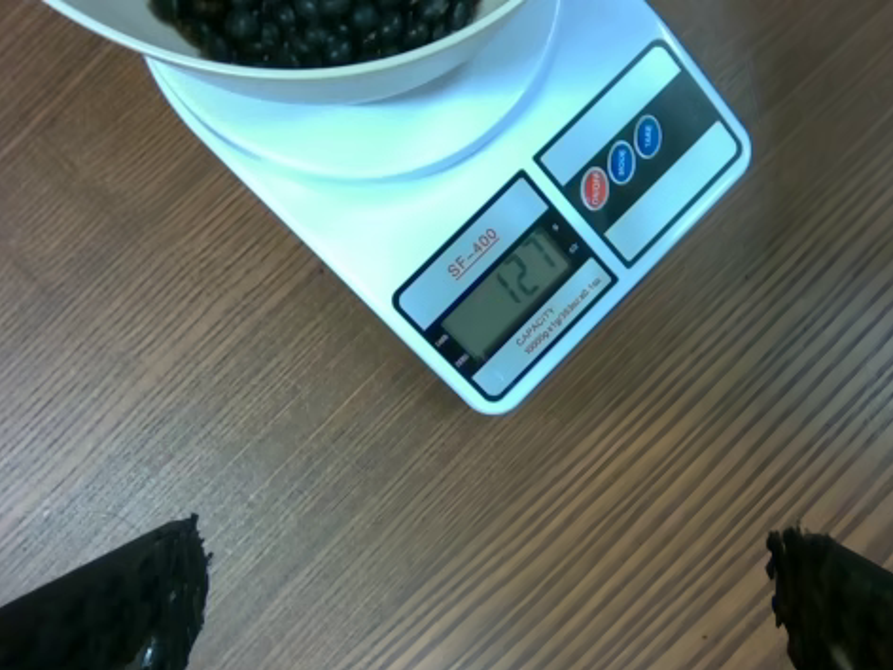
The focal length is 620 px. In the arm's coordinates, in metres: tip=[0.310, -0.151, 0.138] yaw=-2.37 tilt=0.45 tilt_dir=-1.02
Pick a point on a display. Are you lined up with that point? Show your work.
Display: pixel (534, 265)
Where the gripper would land: (462, 420)
Offset right in the image ~ 0.025 m
Offset up in the image ~ 0.060 m
Image right, in the arm's axes = (cos(yaw), sin(yaw)) = (cos(-2.37), sin(-2.37)) = (-0.717, -0.697)
Image up, in the arm's axes = (-sin(yaw), cos(yaw)) = (0.697, -0.717)
Move = offset right * image right + offset up * image up = 0.025 * (-0.717, -0.697) + 0.060 * (0.697, -0.717) = (0.024, -0.060) m
Target = tip + move = (0.310, -0.151) + (0.024, -0.060) = (0.334, -0.211) m
Distance to move = sqrt(0.024**2 + (-0.060)**2) = 0.065 m
Lined up (within 0.02 m)? 0.065 >= 0.02, so no
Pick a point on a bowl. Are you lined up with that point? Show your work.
Bowl: pixel (290, 84)
Where the gripper would land: (462, 420)
Offset right in the image ~ -0.042 m
Offset up in the image ~ 0.090 m
Image right, in the arm's axes = (cos(yaw), sin(yaw)) = (cos(-2.37), sin(-2.37)) = (-0.717, -0.697)
Image up, in the arm's axes = (-sin(yaw), cos(yaw)) = (0.697, -0.717)
Move = offset right * image right + offset up * image up = -0.042 * (-0.717, -0.697) + 0.090 * (0.697, -0.717) = (0.093, -0.035) m
Target = tip + move = (0.310, -0.151) + (0.093, -0.035) = (0.403, -0.186) m
Distance to move = sqrt(0.093**2 + (-0.035)**2) = 0.099 m
Lined up (within 0.02 m)? 0.099 >= 0.02, so no
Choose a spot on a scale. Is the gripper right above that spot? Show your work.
Scale: pixel (492, 195)
Where the gripper would land: (462, 420)
Offset right in the image ~ 0.009 m
Offset up in the image ~ 0.084 m
Image right, in the arm's axes = (cos(yaw), sin(yaw)) = (cos(-2.37), sin(-2.37)) = (-0.717, -0.697)
Image up, in the arm's axes = (-sin(yaw), cos(yaw)) = (0.697, -0.717)
Move = offset right * image right + offset up * image up = 0.009 * (-0.717, -0.697) + 0.084 * (0.697, -0.717) = (0.052, -0.067) m
Target = tip + move = (0.310, -0.151) + (0.052, -0.067) = (0.362, -0.218) m
Distance to move = sqrt(0.052**2 + (-0.067)**2) = 0.085 m
Lined up (within 0.02 m)? 0.085 >= 0.02, so no
